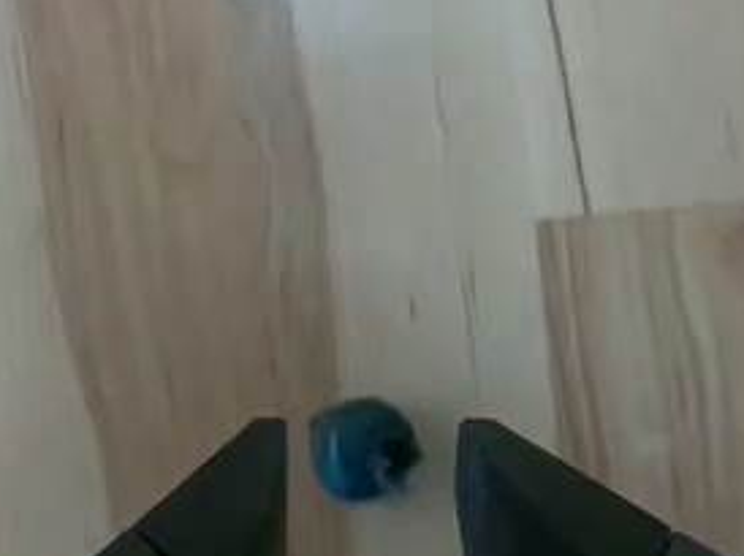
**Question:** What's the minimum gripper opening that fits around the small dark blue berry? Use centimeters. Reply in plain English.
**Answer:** The small dark blue berry: about 1.5 cm.

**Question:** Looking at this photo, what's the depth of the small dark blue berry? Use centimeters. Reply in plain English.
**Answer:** About 12.3 cm.

